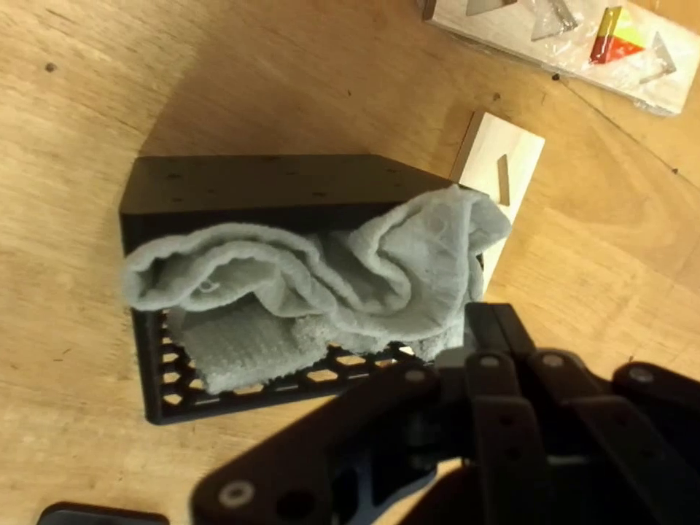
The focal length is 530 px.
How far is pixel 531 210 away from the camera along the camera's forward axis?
1.246ft

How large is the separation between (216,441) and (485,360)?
27.7 centimetres

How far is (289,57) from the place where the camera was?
0.980ft

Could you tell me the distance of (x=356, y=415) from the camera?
4.14 inches

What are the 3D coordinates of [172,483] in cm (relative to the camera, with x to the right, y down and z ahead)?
(-11.4, 14.4, 35.7)

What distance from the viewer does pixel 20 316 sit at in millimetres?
299

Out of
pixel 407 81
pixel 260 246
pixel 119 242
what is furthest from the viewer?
pixel 407 81

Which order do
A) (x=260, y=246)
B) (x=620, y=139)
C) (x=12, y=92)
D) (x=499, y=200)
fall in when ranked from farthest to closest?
(x=620, y=139)
(x=499, y=200)
(x=12, y=92)
(x=260, y=246)

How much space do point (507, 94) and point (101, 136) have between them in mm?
242

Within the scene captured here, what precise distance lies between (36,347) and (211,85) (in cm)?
17.1

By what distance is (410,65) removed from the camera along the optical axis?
12.62 inches

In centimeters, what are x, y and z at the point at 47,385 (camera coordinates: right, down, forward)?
(-16.8, 6.9, 31.4)

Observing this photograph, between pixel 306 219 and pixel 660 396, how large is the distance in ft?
0.40

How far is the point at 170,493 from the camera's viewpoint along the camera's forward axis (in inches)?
14.12

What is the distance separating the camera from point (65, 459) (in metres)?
0.33

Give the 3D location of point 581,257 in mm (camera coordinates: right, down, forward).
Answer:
(183, -4, 408)

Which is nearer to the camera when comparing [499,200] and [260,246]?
[260,246]

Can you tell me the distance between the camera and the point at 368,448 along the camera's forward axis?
0.339 ft

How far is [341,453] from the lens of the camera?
9.6 centimetres

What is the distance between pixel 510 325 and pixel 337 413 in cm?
6.4

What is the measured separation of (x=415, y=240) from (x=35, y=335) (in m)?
0.23

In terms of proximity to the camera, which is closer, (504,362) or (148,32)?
(504,362)

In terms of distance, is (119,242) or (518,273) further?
(518,273)
